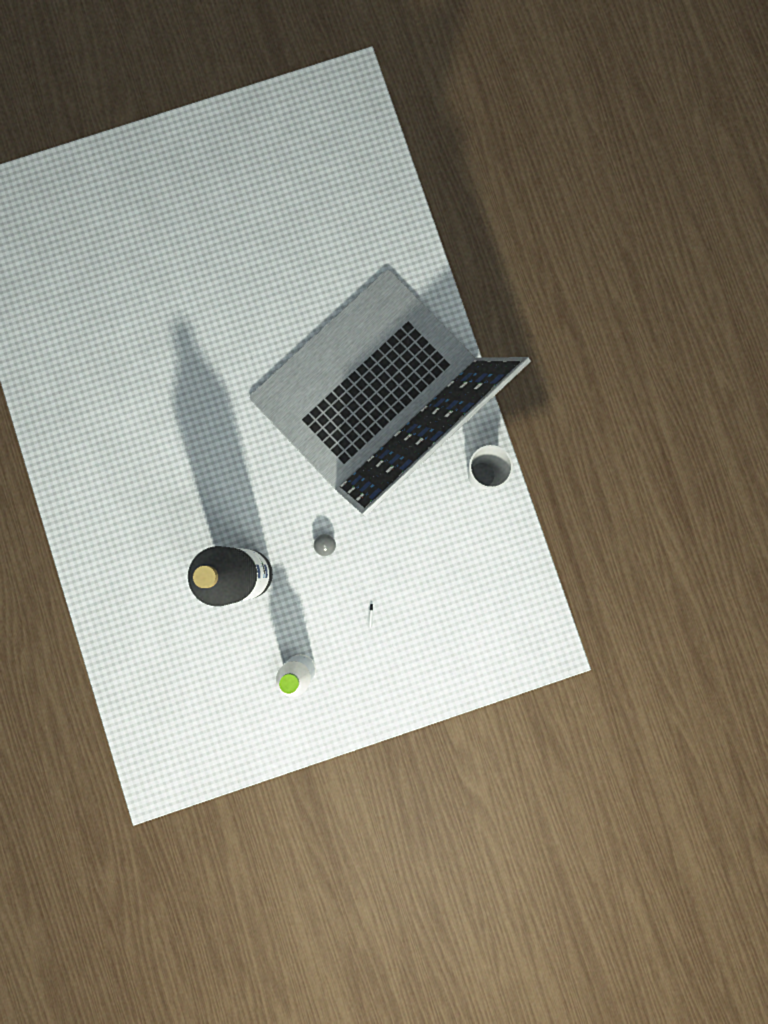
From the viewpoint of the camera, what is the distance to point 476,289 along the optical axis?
2.01 meters

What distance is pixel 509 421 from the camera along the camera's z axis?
77.86 inches

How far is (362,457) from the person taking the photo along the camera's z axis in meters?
1.28

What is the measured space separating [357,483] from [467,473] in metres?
0.21

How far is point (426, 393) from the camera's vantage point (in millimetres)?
1288

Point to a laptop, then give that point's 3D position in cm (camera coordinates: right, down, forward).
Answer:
[379,392], at (-0.8, -21.5, 128.7)

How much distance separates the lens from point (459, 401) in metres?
1.16

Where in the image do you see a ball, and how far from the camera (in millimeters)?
[324, 545], 1240 millimeters

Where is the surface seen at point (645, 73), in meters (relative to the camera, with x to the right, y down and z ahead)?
(0.749, -1.256, 2.053)

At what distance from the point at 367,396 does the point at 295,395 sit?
12.9cm

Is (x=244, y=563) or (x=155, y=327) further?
(x=155, y=327)

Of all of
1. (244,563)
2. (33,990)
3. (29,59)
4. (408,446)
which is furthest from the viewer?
(29,59)

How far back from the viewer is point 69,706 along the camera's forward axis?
192.1cm

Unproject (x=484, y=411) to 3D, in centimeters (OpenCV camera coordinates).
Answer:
(18.2, -18.2, 129.8)

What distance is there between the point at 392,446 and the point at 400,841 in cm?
118.7

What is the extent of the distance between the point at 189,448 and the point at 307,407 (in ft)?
0.74

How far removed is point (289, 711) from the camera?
4.129 ft

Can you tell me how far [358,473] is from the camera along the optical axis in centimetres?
124.7

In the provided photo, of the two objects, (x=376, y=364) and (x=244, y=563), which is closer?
(x=244, y=563)
